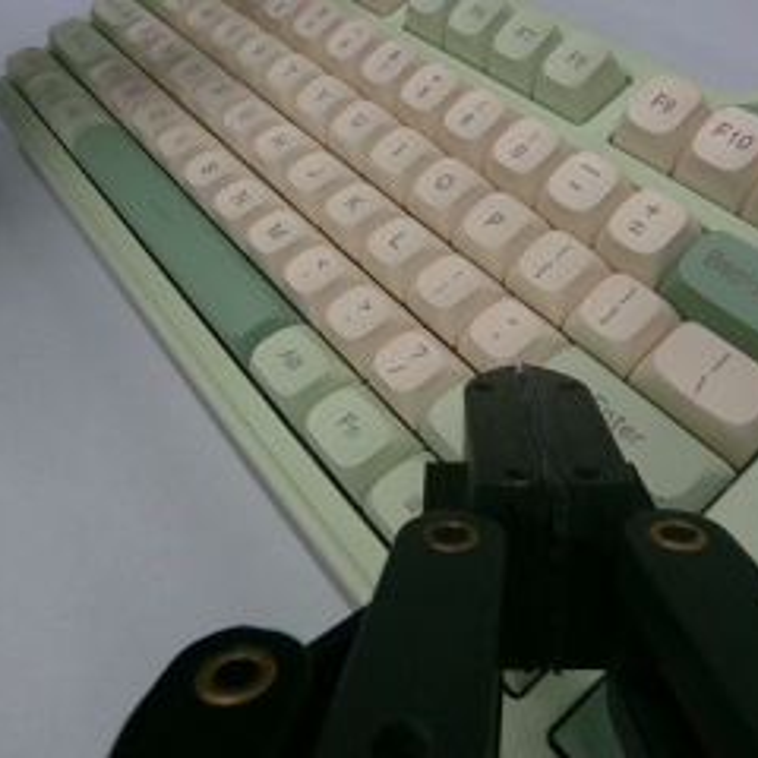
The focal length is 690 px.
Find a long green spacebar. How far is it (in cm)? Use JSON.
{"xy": [244, 311], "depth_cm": 16.4}
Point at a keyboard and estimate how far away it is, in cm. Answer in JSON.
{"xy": [402, 197], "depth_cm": 17.5}
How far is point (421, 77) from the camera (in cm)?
18.5
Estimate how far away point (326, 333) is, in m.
0.158
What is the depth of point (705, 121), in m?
0.155
